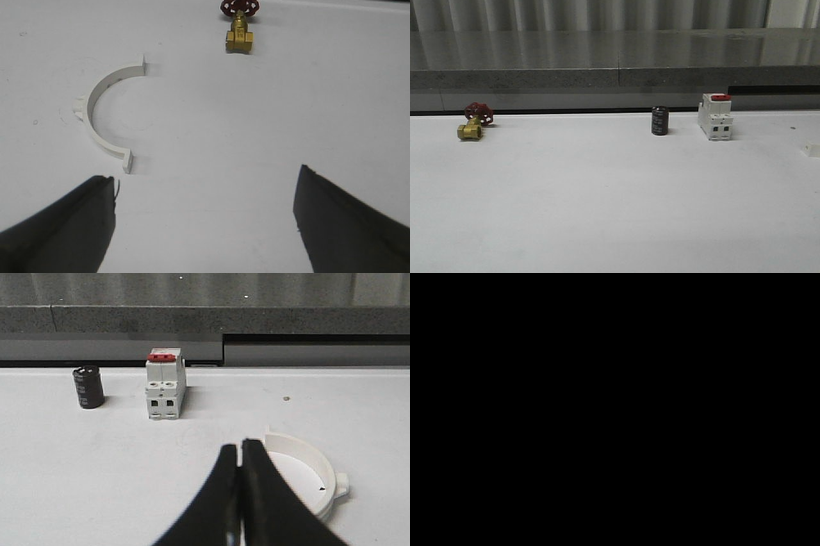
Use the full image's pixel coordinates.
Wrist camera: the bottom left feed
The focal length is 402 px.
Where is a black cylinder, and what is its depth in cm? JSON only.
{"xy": [87, 386], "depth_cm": 48.1}
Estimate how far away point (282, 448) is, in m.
0.413
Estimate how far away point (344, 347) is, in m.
0.579
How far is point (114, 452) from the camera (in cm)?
41.7
